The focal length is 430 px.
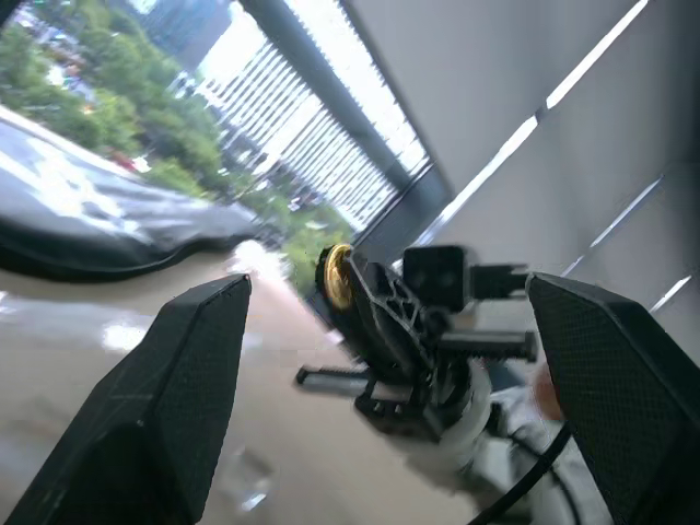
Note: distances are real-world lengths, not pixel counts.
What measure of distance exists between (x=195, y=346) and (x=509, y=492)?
0.809ft

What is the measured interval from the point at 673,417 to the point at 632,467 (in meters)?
0.01

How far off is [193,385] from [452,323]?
0.582 ft

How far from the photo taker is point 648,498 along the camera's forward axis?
0.208 ft

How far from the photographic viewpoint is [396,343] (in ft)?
0.60

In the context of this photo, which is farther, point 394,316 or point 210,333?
point 394,316

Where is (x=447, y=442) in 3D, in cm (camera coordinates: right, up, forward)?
(5.2, -9.4, 23.0)

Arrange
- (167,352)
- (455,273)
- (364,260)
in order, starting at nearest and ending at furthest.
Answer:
(167,352) < (364,260) < (455,273)

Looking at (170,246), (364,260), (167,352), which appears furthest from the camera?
(170,246)

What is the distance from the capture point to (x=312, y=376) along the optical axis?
20.8cm

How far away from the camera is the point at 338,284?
16.5 cm

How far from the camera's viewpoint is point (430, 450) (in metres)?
0.23

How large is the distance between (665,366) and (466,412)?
174 millimetres

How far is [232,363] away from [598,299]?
0.238ft

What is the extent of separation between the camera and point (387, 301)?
0.18 meters

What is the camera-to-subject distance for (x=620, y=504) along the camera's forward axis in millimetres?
69

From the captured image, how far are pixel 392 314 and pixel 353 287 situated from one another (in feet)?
0.08

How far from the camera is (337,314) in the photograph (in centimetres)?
17.7

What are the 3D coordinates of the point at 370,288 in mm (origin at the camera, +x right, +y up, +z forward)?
(8, -9, 173)

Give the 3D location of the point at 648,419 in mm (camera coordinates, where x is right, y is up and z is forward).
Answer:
(44, -23, 63)

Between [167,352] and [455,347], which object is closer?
[167,352]

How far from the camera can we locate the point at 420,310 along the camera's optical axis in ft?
0.69

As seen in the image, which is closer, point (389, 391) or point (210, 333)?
point (210, 333)
